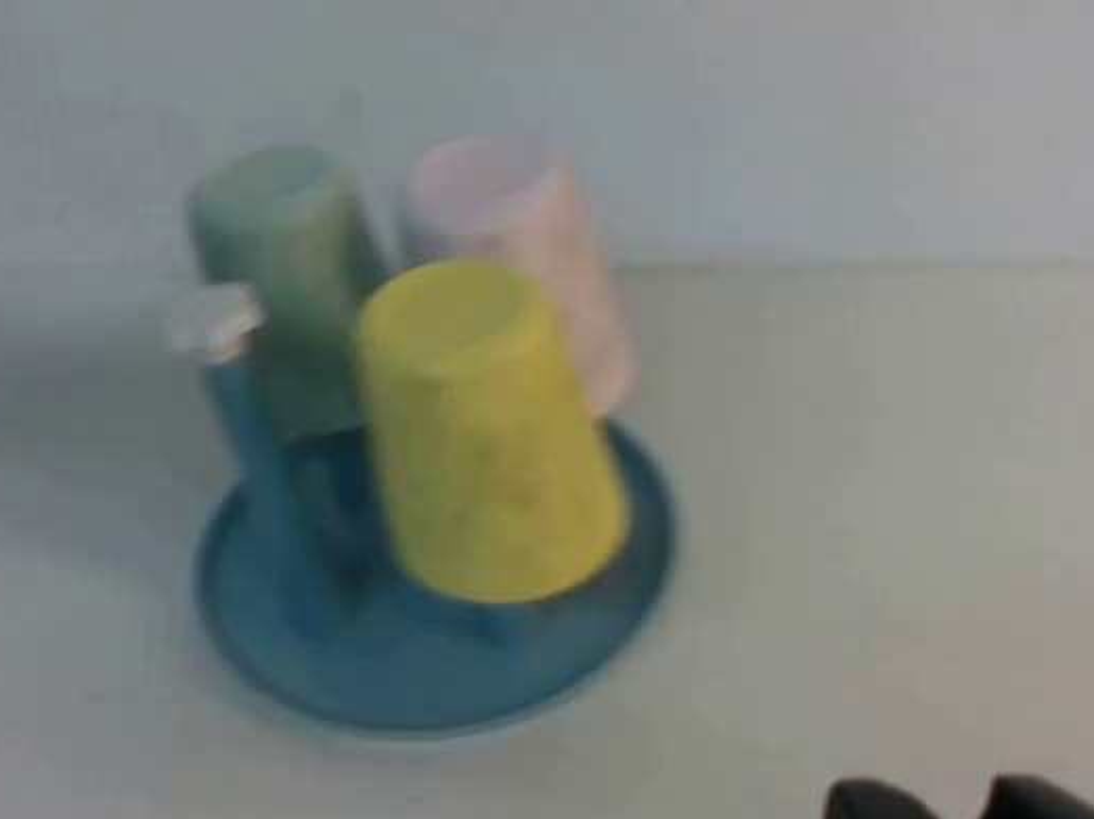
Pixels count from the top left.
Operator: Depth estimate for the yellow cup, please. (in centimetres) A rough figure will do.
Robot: 36 cm
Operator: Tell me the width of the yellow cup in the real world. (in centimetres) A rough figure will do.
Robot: 6 cm
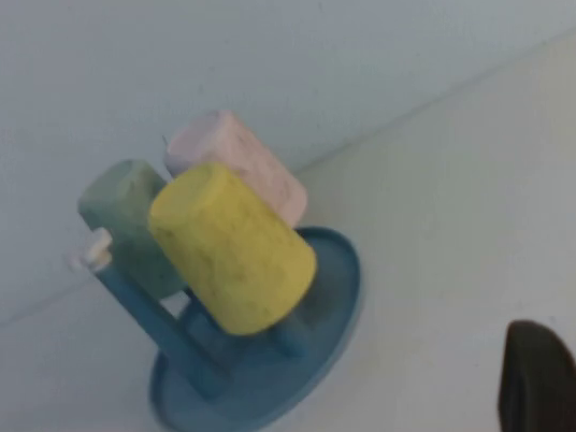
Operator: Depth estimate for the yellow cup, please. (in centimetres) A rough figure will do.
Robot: 36 cm
